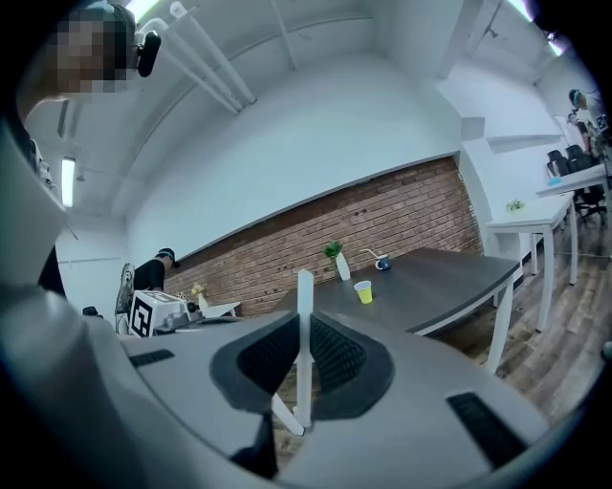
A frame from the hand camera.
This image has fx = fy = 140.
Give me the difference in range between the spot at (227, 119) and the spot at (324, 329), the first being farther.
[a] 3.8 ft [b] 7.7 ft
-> a
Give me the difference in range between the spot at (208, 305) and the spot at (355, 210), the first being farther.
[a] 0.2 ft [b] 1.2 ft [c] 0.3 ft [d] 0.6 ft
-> b
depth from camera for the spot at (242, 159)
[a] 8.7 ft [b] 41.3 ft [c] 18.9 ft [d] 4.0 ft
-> d
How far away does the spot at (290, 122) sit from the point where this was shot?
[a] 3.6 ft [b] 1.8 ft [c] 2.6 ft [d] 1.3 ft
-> a
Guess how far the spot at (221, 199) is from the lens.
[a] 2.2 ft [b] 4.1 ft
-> b
